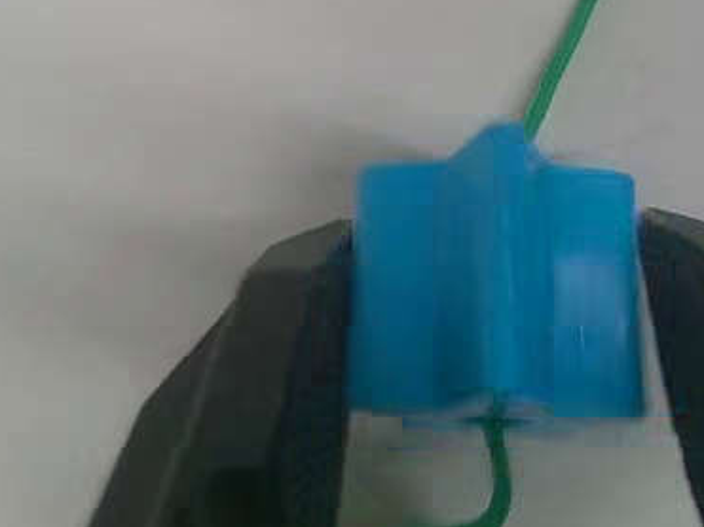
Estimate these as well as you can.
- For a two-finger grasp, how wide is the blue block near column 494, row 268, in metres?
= 0.033
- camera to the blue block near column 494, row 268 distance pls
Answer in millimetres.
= 76
